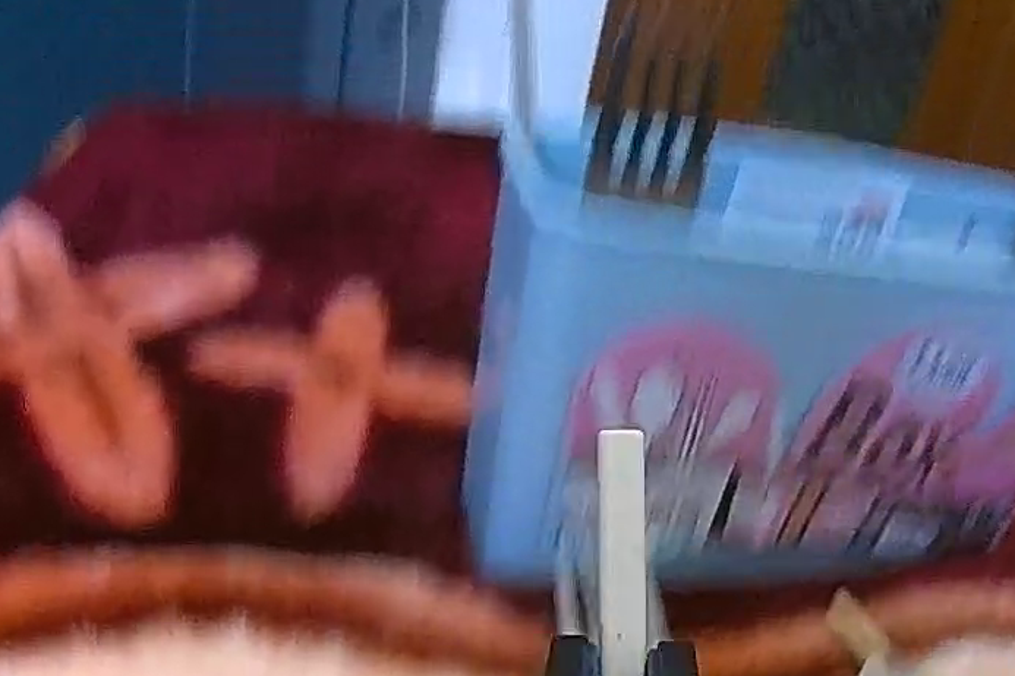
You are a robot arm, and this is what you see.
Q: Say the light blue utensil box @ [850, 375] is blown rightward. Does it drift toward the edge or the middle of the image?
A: the edge
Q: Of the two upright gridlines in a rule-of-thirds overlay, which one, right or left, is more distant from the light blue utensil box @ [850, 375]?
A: left
